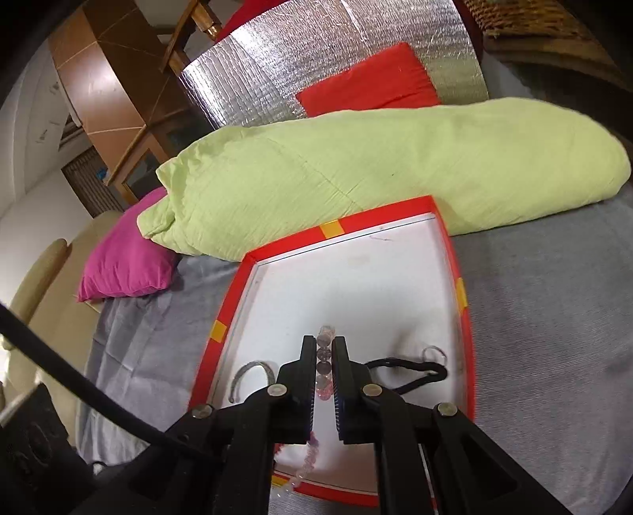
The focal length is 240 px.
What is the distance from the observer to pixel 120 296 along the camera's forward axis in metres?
0.481

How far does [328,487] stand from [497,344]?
164 millimetres

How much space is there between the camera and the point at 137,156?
644mm

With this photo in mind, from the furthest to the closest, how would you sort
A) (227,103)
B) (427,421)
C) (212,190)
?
(227,103), (212,190), (427,421)

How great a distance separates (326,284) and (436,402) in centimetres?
16.4

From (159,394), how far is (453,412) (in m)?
0.384

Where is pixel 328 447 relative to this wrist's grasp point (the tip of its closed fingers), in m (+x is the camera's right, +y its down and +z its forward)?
(0.004, 0.088, 0.021)

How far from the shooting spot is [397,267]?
227 mm

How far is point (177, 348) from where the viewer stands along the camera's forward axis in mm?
341

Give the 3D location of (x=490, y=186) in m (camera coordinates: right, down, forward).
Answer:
(0.172, -0.095, 0.190)

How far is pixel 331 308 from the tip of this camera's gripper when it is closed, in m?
0.107

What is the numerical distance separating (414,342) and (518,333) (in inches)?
3.53

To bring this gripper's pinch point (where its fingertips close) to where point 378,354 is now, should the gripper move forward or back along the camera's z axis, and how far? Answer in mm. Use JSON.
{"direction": "forward", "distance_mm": 52}

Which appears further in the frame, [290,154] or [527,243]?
[290,154]

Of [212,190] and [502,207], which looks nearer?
[502,207]

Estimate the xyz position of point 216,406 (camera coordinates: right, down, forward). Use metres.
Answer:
(-0.117, 0.142, 0.230)

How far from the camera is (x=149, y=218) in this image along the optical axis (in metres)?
0.399

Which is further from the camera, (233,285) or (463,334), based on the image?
(233,285)

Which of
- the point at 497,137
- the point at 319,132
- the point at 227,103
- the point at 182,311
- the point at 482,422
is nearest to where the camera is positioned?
the point at 482,422

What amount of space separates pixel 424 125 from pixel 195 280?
0.506 meters

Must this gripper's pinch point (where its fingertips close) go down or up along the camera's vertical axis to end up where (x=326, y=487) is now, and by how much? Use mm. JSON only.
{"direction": "down", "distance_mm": 109}

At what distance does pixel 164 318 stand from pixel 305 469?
45.0 cm

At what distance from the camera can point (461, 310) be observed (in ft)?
0.490

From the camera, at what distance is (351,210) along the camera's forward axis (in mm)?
270

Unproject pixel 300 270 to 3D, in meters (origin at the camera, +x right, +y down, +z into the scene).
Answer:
(-0.025, -0.011, 0.298)

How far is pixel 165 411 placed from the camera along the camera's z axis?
25.3 centimetres

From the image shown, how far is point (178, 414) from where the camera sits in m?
0.240
